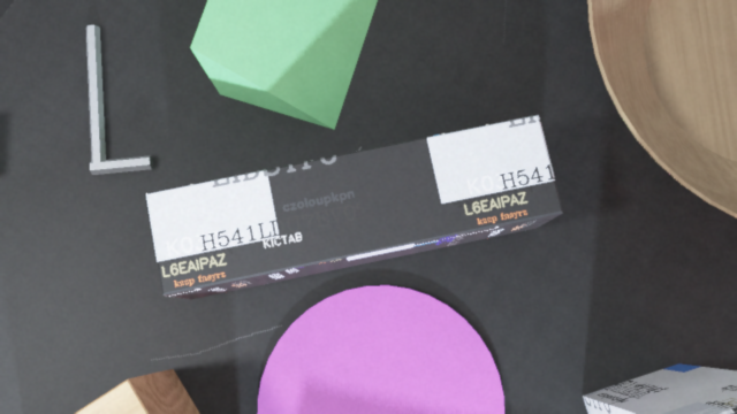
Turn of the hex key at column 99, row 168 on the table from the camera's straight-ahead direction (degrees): 6°
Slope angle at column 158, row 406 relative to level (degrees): 90°
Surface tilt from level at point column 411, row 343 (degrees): 0°
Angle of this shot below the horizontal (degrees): 81°
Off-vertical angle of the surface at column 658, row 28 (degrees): 90°
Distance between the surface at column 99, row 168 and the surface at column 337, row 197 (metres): 0.110 meters
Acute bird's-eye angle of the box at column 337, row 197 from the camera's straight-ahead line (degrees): 78°
